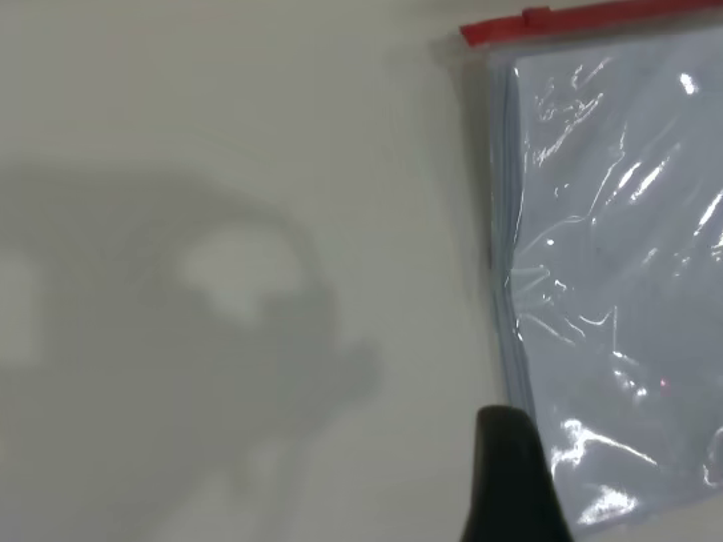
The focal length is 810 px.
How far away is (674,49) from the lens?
1.259 ft

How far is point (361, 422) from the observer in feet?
1.156

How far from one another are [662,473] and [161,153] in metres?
0.275

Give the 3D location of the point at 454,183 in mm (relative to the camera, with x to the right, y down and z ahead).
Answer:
(42, -39, 364)

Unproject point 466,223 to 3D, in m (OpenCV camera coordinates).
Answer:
(0.047, -0.022, 0.365)

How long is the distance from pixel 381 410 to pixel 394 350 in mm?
27

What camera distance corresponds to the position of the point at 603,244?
1.248 ft

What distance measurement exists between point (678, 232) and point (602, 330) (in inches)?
2.38

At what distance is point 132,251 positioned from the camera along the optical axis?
32.6cm

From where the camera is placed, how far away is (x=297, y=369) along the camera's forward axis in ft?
1.130

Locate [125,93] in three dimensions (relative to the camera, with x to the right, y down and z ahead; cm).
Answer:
(-9.3, -7.0, 32.6)

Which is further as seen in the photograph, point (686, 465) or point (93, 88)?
point (686, 465)

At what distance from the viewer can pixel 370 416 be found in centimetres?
35.3

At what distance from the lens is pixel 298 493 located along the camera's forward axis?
0.345m

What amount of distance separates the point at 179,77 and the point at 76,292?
94mm

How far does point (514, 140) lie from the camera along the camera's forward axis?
0.358 meters

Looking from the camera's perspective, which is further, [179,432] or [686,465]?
[686,465]

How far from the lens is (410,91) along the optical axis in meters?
0.358

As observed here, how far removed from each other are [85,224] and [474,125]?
171 millimetres

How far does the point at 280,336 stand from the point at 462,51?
15.0cm
